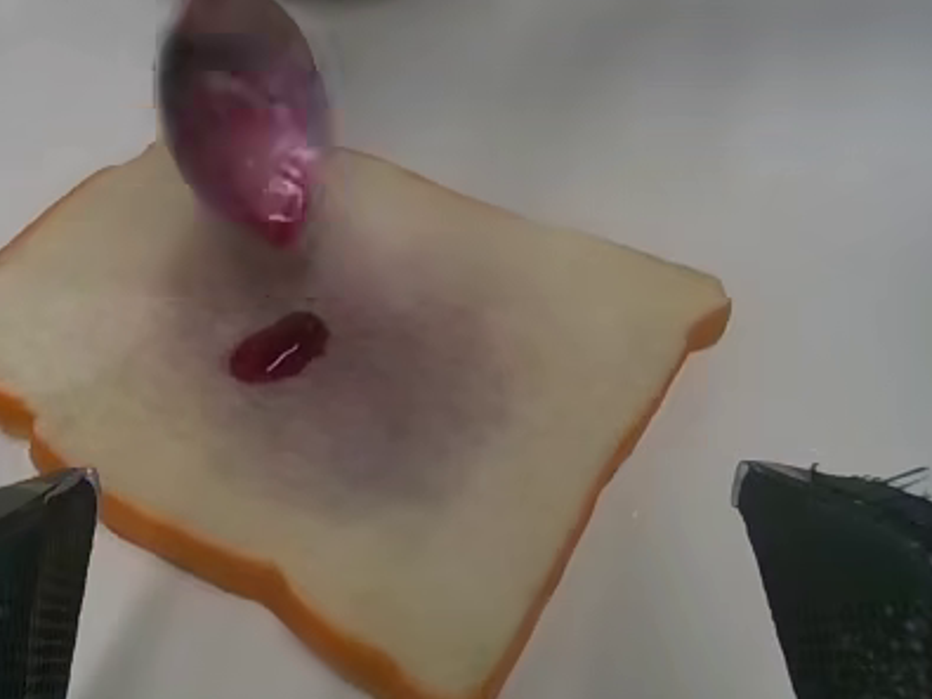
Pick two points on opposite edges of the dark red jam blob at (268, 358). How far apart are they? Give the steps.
Real size ≈ 2.0 cm
Endpoints: (235, 377), (323, 327)
Size in the image = sqrt((323 - 235)^2 + (377 - 327)^2) = 101 px
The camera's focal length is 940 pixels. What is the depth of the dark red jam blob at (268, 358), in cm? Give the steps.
Distance = focal length * real size / size in the image = 940 * 2.0 / 101 = 18.6 cm
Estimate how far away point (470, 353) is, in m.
0.18
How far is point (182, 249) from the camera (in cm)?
19.9
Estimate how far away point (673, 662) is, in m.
0.15
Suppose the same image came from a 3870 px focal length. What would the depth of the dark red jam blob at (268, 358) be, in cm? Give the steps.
Distance = focal length * real size / size in the image = 3870 * 2.0 / 101 = 76.6 cm
